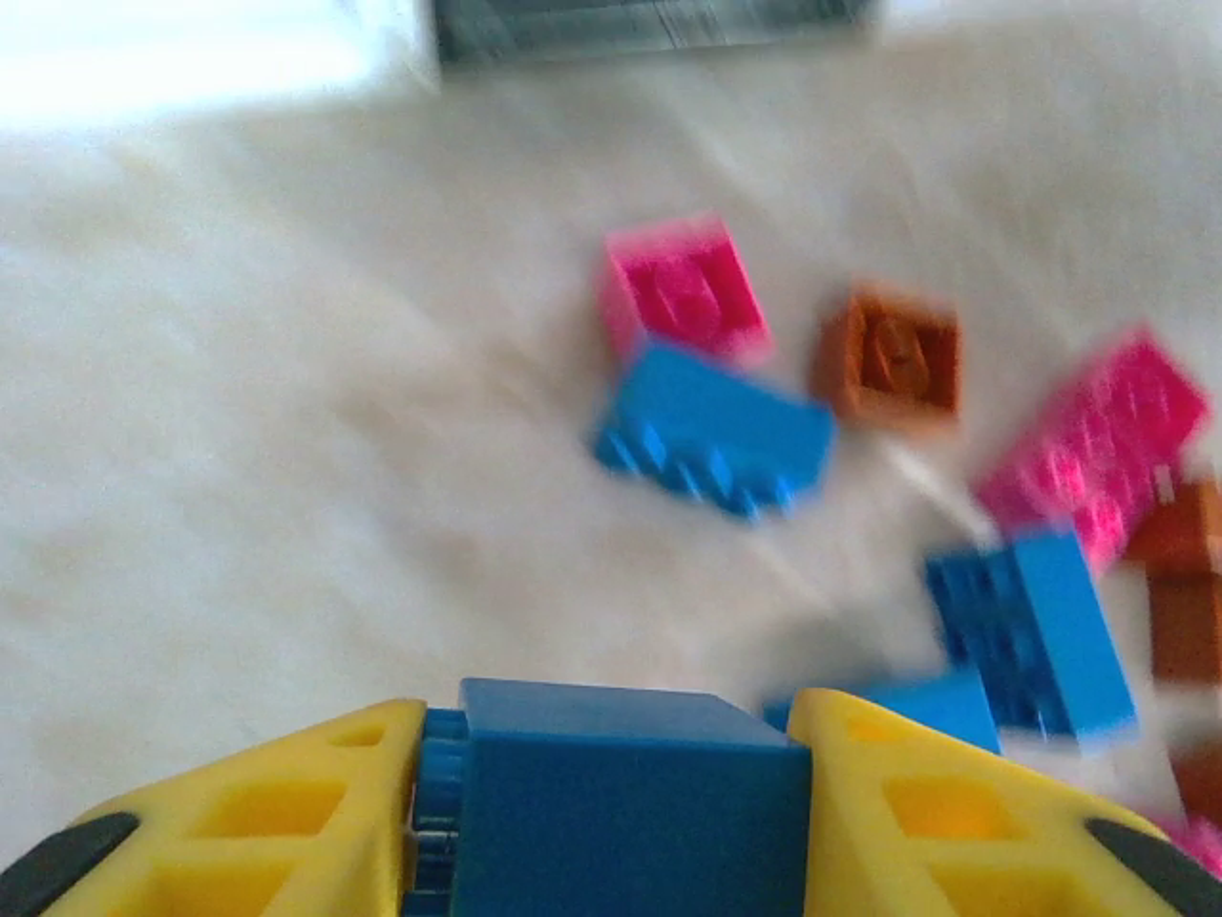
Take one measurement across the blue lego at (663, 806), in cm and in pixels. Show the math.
Real span ~ 3.1 cm
Opposite edges: (463, 797), (808, 814)
Span in the image = sqrt((808 - 463)**2 + (814 - 797)**2) = 345 px
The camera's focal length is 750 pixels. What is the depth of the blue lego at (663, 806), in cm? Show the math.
Depth = focal length * real span / span in the image = 750 * 3.1 / 345 = 6.7 cm
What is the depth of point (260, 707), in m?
0.156
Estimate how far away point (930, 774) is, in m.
0.071
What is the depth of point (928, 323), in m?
0.193
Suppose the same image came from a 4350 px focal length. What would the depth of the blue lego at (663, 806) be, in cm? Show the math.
Depth = focal length * real span / span in the image = 4350 * 3.1 / 345 = 39.1 cm
